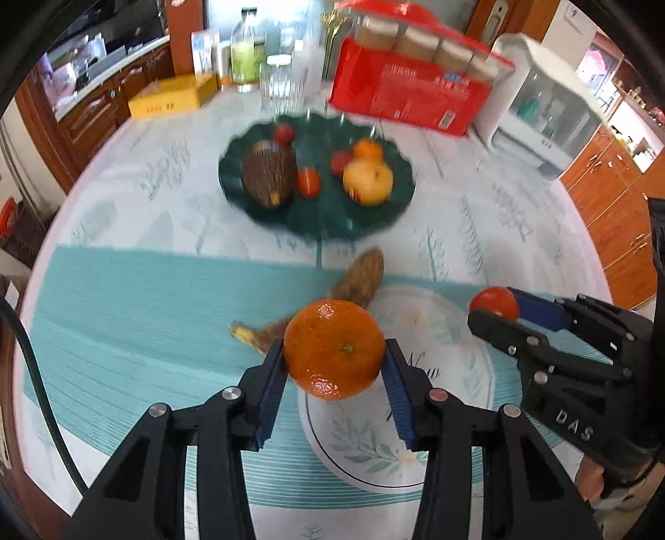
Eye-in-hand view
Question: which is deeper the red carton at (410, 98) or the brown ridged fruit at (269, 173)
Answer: the red carton

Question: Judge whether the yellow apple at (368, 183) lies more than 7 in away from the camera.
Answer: yep

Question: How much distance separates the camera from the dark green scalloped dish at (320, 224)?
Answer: ~10.0 in

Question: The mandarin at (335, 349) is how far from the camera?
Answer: ~3.8 in

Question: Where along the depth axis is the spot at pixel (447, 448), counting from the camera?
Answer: ~2.0 in

